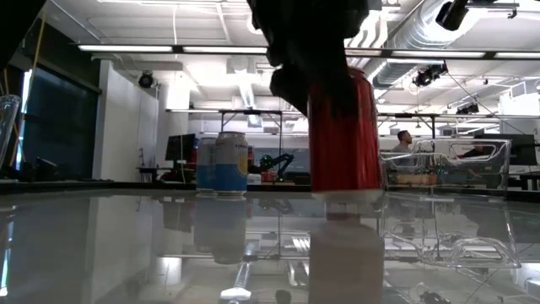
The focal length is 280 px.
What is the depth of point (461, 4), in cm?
40.1
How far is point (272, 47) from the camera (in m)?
0.28
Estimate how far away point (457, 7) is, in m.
0.40
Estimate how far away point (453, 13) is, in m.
0.41
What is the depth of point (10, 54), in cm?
37.8
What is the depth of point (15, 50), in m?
0.38
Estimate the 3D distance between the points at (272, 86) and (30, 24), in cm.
34.7
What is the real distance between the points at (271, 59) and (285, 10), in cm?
10.2
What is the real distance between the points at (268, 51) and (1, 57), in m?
0.37
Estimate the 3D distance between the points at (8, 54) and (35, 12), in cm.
6.9
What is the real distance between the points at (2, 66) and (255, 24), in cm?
36.0
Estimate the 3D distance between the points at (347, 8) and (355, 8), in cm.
0.9
